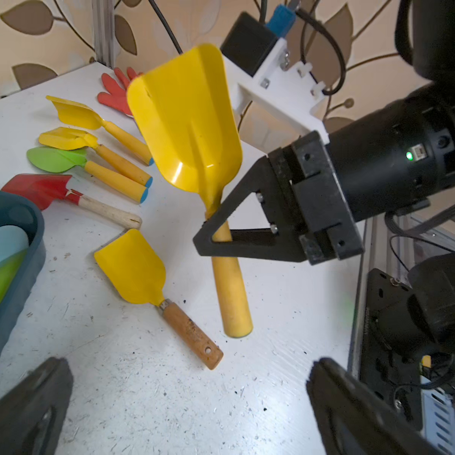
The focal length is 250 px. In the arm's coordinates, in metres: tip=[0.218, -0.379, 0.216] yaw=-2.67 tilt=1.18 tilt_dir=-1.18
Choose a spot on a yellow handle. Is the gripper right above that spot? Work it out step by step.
Yellow handle: at (232, 297)
Where the gripper would land: (149, 424)
Gap right in the image ~ 0.047 m
Gap up in the image ~ 0.065 m
Image right, in the arm's axes = (cos(yaw), sin(yaw)) = (cos(-2.67), sin(-2.67)) = (-0.891, -0.454)
Image up, in the arm's axes = (-sin(yaw), cos(yaw)) = (0.454, -0.891)
Move = gap right * image right + gap up * image up = 0.047 * (-0.891, -0.454) + 0.065 * (0.454, -0.891) = (-0.012, -0.079) m
New position = tip + move = (0.218, -0.379) + (-0.012, -0.079) = (0.206, -0.458) m
Length of the move = sqrt((-0.012)**2 + (-0.079)**2) = 0.080 m
Lined up (within 0.02 m)? 0.080 >= 0.02, so no
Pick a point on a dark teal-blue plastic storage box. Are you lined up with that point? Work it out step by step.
Dark teal-blue plastic storage box: at (29, 256)
Where the gripper would land: (149, 424)
Gap right in the image ~ -0.138 m
Gap up in the image ~ 0.121 m
Image right, in the arm's axes = (cos(yaw), sin(yaw)) = (cos(-2.67), sin(-2.67)) = (-0.891, -0.454)
Image up, in the arm's axes = (-sin(yaw), cos(yaw)) = (0.454, -0.891)
Move = gap right * image right + gap up * image up = -0.138 * (-0.891, -0.454) + 0.121 * (0.454, -0.891) = (0.178, -0.045) m
New position = tip + move = (0.218, -0.379) + (0.178, -0.045) = (0.396, -0.424) m
Length of the move = sqrt(0.178**2 + (-0.045)**2) = 0.184 m
Lined up (within 0.02 m)? 0.184 >= 0.02, so no
